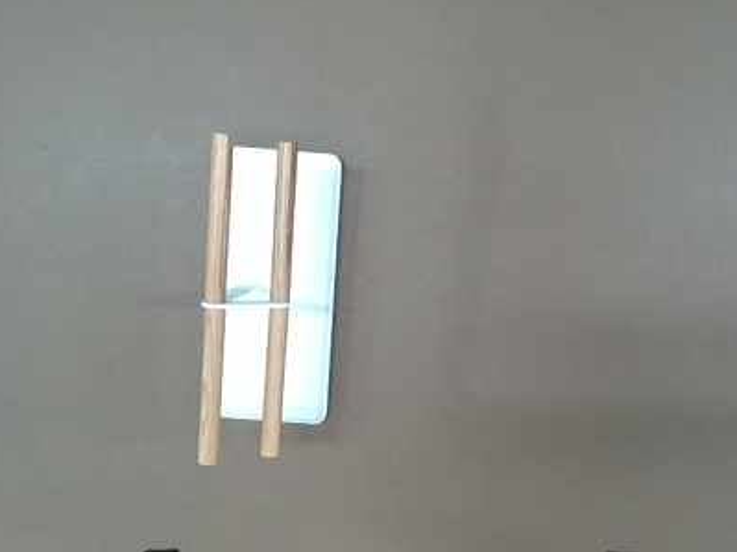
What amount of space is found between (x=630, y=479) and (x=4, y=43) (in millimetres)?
679

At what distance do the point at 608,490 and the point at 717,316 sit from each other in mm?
191

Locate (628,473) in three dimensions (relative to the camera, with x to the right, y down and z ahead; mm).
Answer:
(245, 186, 643)

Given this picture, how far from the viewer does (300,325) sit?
636mm

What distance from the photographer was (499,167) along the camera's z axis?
635 millimetres

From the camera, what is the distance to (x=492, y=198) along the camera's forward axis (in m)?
0.637

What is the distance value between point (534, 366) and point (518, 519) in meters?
0.148

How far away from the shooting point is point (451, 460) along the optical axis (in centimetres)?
65.2

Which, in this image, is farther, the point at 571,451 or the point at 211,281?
the point at 571,451

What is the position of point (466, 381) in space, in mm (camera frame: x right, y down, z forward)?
(90, 97, 647)

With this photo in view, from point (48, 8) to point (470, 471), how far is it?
54.9cm

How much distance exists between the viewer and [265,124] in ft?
2.121

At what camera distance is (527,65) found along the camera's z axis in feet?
2.061

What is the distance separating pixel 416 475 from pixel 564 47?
40.7cm

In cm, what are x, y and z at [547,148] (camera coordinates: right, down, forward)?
(15.9, -11.3, 63.1)

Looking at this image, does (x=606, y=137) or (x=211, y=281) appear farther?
(x=606, y=137)

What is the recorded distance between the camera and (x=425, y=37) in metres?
0.633

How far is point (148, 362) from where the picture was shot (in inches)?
26.20

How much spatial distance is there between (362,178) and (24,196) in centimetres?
29.7

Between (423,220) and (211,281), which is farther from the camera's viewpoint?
(423,220)

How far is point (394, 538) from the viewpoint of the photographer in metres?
0.660
